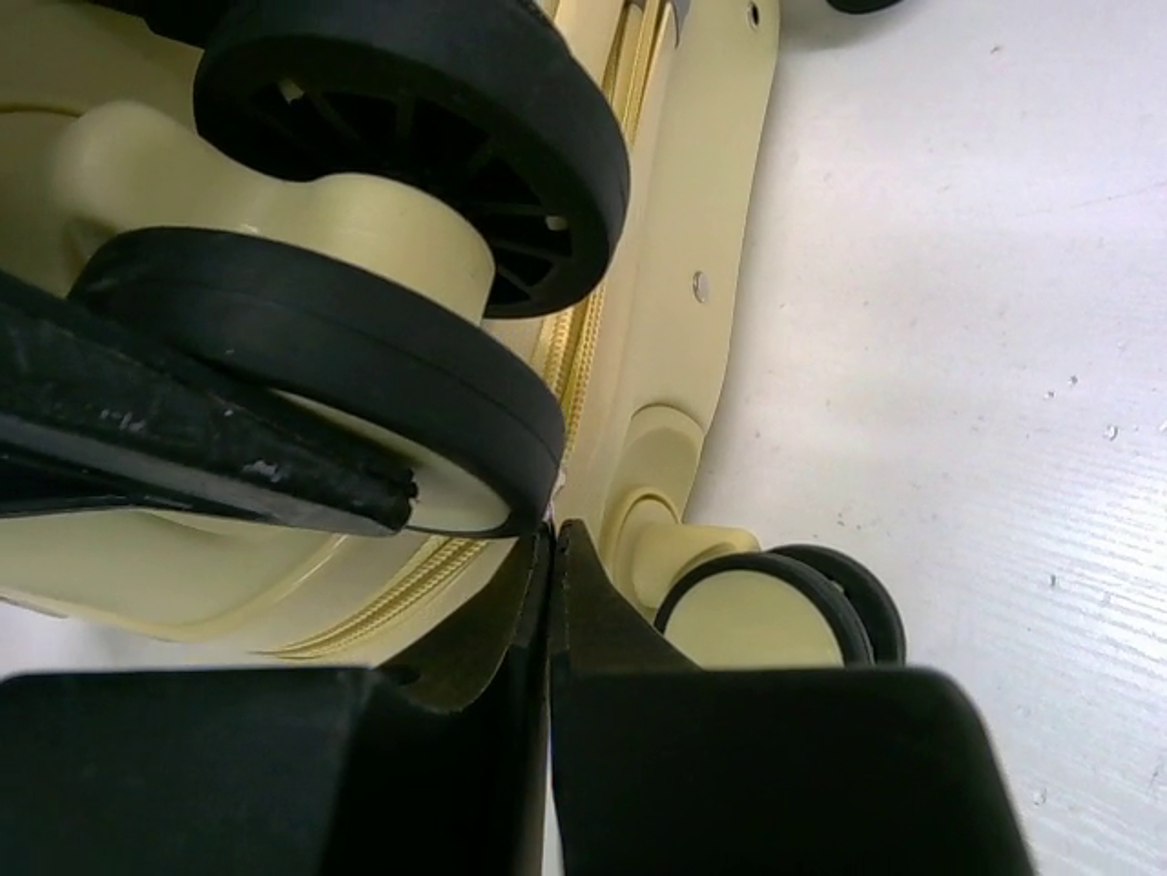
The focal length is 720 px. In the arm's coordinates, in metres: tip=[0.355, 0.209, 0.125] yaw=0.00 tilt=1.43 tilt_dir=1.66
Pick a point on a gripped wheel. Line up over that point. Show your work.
Gripped wheel: at (365, 375)
Where the gripper would land: (561, 536)
Error right in the image ≈ 0.034 m (measured in the arm's xy plane; from this camera angle, the point appears left of the landing spot)
Error up in the image ≈ -0.022 m (measured in the arm's xy plane; from this camera angle, the point appears above the landing spot)
Image right, in the arm's axes = (cos(yaw), sin(yaw)) = (cos(0.00), sin(0.00)) = (1.000, 0.000)
Image up, in the arm's axes = (-sin(yaw), cos(yaw)) = (0.000, 1.000)
Move = error right × image right + error up × image up = 0.034 × (1.000, 0.000) + (-0.022) × (0.000, 1.000) = (0.034, -0.022) m
New position = tip + move = (0.355, 0.209) + (0.034, -0.022) = (0.389, 0.187) m
Length of the move = √(0.034² + (-0.022)²) = 0.040 m
Lined up already (within 0.02 m)? 0.040 ≥ 0.02, so no
